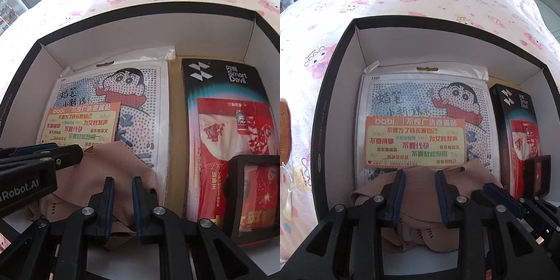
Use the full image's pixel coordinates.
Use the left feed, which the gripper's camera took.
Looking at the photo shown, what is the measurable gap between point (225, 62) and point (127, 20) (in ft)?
0.397

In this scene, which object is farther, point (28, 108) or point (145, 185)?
point (28, 108)

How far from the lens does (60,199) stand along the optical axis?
121mm

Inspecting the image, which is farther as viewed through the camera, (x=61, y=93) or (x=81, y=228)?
(x=61, y=93)

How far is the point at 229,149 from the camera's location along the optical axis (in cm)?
11.7

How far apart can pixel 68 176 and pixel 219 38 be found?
0.230 m

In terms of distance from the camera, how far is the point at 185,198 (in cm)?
11.7

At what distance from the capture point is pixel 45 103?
188 millimetres

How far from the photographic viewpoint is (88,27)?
14.1 centimetres

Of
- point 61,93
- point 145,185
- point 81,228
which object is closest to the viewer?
point 81,228

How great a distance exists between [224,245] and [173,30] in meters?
0.200

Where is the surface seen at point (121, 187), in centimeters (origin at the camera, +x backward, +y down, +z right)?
(-11.7, 3.8, -1.4)

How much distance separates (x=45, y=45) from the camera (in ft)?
0.522

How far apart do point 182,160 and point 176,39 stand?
0.474ft

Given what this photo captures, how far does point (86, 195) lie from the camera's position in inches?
4.61

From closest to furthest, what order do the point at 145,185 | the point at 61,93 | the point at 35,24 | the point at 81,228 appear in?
the point at 81,228 < the point at 145,185 < the point at 61,93 < the point at 35,24

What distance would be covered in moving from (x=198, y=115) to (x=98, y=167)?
9.9 centimetres

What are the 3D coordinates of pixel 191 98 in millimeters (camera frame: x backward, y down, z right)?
(-139, -40, 50)

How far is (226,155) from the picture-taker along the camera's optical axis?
116 mm

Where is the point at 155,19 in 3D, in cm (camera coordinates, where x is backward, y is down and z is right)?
(-13.2, -13.4, 2.1)

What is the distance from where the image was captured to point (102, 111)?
0.155m

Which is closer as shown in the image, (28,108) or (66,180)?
(66,180)
